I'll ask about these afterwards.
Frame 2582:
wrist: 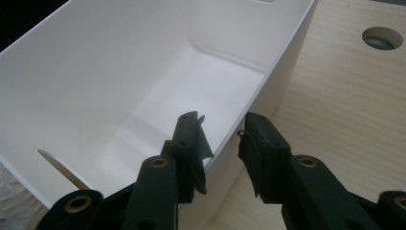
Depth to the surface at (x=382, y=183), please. around 20.8 centimeters
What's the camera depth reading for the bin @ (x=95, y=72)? around 22.6 centimeters
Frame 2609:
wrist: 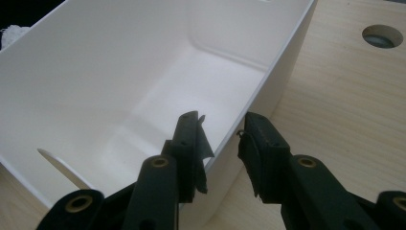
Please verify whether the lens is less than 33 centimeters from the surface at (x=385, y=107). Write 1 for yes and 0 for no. 1
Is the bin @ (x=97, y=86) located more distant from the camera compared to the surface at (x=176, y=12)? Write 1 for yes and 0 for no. 0
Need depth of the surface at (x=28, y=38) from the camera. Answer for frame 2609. around 17.0 centimeters
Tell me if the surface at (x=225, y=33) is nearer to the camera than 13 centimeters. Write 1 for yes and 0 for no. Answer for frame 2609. 0
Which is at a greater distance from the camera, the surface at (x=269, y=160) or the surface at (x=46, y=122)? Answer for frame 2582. the surface at (x=46, y=122)
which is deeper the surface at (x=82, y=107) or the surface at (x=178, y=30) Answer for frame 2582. the surface at (x=178, y=30)
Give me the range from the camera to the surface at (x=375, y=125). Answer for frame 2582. around 23.7 centimeters
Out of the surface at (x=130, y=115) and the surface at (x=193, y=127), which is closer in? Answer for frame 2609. the surface at (x=193, y=127)
